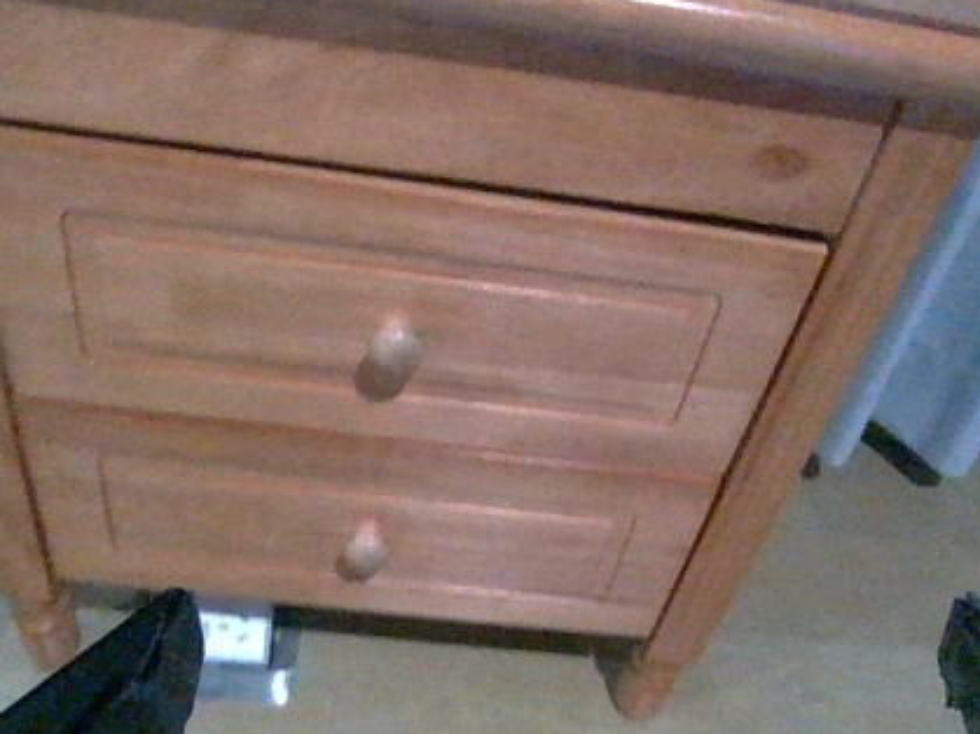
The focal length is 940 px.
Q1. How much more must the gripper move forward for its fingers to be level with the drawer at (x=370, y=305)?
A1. ~31.1 cm

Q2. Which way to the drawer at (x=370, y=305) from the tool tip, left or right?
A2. left

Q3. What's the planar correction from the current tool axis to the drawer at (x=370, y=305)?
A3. 5.9 cm to the left and 8.8 cm down

